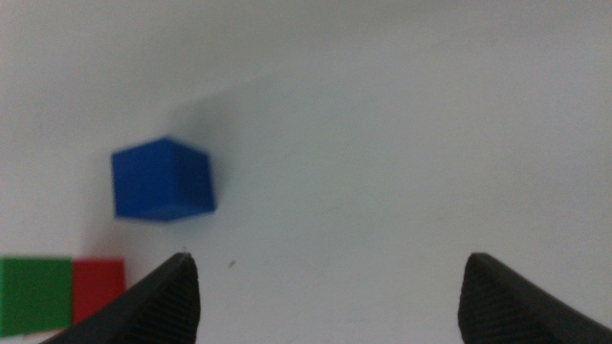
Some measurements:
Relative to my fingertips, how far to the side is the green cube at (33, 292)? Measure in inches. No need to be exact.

Left 7 inches

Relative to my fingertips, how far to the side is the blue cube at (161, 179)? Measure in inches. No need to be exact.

Left 4 inches

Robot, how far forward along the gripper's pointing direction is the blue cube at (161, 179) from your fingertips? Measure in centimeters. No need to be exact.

Roughly 18 centimeters

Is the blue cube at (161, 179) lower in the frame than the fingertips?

No

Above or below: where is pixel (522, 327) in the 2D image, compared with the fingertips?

Below

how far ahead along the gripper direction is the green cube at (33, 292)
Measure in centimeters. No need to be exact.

Roughly 12 centimeters

